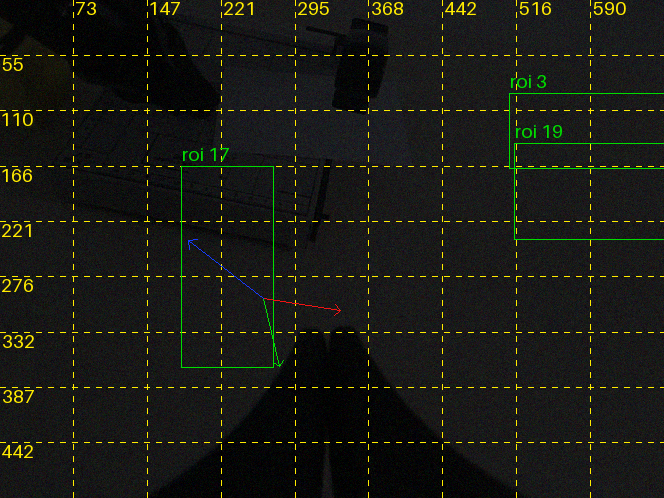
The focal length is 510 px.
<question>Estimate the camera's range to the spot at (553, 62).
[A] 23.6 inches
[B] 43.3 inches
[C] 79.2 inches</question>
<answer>A</answer>
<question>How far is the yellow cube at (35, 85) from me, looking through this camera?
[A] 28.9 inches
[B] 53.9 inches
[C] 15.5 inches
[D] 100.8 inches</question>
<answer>C</answer>
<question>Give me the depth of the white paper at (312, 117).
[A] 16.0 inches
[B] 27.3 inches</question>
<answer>A</answer>
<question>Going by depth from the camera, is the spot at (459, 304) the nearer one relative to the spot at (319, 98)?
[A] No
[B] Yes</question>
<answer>B</answer>
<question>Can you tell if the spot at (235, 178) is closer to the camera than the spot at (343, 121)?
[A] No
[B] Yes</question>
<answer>B</answer>
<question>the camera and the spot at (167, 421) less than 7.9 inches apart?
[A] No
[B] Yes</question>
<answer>A</answer>
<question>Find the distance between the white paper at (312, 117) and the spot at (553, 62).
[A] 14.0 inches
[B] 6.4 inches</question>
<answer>A</answer>
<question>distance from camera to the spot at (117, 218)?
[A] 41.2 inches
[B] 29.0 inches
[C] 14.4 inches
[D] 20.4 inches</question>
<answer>C</answer>
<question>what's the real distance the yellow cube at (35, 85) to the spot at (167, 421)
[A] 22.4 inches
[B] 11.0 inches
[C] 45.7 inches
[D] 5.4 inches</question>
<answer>B</answer>
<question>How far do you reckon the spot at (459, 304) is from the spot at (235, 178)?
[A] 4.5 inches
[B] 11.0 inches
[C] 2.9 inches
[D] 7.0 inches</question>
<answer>D</answer>
